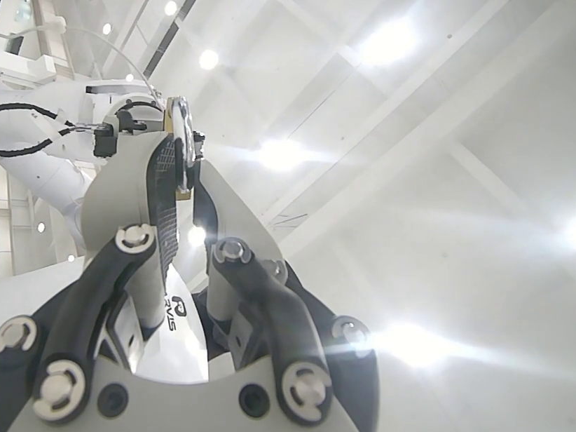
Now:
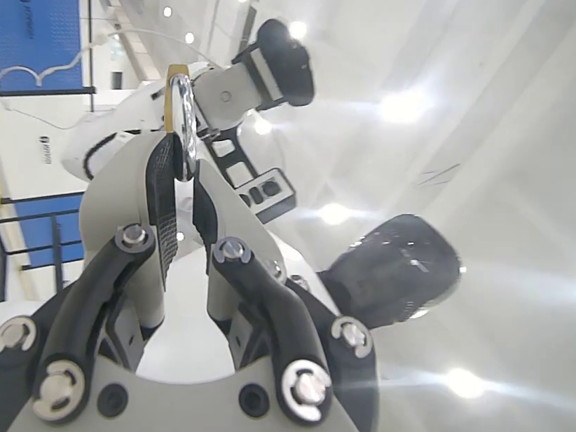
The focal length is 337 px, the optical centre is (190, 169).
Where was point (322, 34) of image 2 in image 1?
[229, 71]
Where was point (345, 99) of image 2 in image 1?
[232, 134]
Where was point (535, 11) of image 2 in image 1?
[391, 108]
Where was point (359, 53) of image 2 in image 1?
[254, 98]
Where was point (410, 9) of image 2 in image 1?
[303, 75]
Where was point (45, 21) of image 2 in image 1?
out of view
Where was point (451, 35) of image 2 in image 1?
[327, 107]
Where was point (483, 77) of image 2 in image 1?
[341, 148]
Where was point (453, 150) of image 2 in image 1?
[306, 201]
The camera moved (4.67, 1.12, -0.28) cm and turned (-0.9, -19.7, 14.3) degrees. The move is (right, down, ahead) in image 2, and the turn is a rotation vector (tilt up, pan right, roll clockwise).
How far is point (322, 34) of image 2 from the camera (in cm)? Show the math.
Match in image 1: (229, 71)
Lens distortion: small
Without the rotation = (229, 71) rotated by (0.9, 19.7, -14.3) degrees = (325, 33)
Disparity in x = 325 - 322 = 3 px, too small to triangulate
Depth by eye ~ 835.2 cm
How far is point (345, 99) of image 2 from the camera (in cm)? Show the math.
Match in image 1: (232, 134)
Lens distortion: small
Without the rotation = (232, 134) rotated by (0.9, 19.7, -14.3) degrees = (347, 99)
Disparity in x = 347 - 345 = 2 px, too small to triangulate
Depth by eye ~ 797.7 cm
